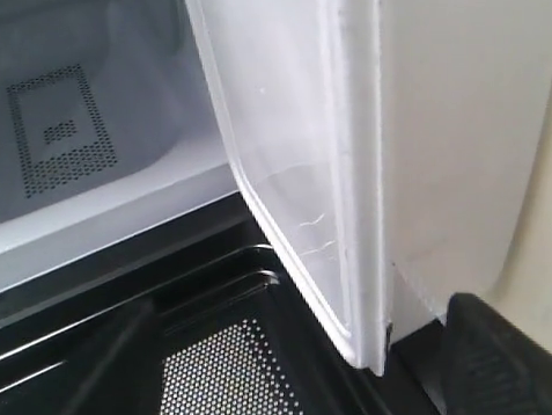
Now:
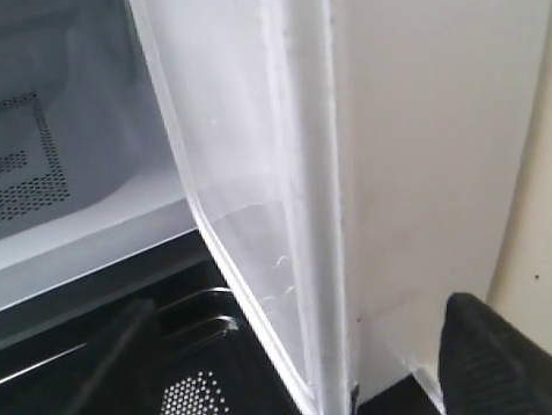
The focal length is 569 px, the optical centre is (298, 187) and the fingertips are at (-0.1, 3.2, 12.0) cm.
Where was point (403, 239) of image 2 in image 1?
[434, 192]
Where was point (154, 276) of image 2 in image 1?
[199, 235]
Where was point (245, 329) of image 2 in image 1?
[286, 282]
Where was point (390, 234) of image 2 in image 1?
[423, 188]
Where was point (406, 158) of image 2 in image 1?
[439, 119]
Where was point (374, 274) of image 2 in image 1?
[408, 223]
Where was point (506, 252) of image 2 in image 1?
[528, 205]
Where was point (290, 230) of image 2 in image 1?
[334, 184]
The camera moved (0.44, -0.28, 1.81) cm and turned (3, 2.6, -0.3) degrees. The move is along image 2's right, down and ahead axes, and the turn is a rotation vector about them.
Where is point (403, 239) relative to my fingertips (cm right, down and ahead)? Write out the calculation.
Match in image 1: (434, 192)
Lens distortion: small
Without the rotation = (434, 192) rotated by (-3, -2.6, 0.3) degrees = (407, 222)
Disparity in y = 222 - 239 = -17 px
Pixels from centre = 222 - 187 = 35 px
Depth = (focal length * move down - pixels from centre * move ahead) / disparity = (569 * (-0.28) - 35 * 1.81) / (-17) = (-159.32 - 63.35) / (-17) = -222.67 / (-17) = 13.1 cm
Right of the camera = (x - centre x) * depth / focal length = (403 - 298) * 13.1 / 569 = 2.4 cm
Down from the camera = (y - centre y) * depth / focal length = (239 - 187) * 13.1 / 569 = 1.2 cm
Offset = (right, down, depth) - fingertips = (2.4, 1.2, 13.1) - (-0.1, 3.2, 12.0) = (2.5, -2.0, 1.1) cm
If I closed now, would that point be between the fingertips? no
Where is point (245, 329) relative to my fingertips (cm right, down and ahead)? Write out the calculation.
Match in image 1: (286, 282)
Lens distortion: small
Without the rotation = (286, 282) rotated by (-3, -2.6, 0.3) degrees = (259, 313)
Disparity in y = 313 - 329 = -16 px
Pixels from centre = 313 - 187 = 126 px
Depth = (focal length * move down - pixels from centre * move ahead) / disparity = (569 * (-0.28) - 126 * 1.81) / (-16) = (-159.32 - 228.06) / (-16) = -387.38 / (-16) = 24.2 cm
Right of the camera = (x - centre x) * depth / focal length = (245 - 298) * 24.2 / 569 = -2.3 cm
Down from the camera = (y - centre y) * depth / focal length = (329 - 187) * 24.2 / 569 = 6.0 cm
Offset = (right, down, depth) - fingertips = (-2.3, 6.0, 24.2) - (-0.1, 3.2, 12.0) = (-2.2, 2.8, 12.2) cm
If I closed now, would that point be between the fingertips? no
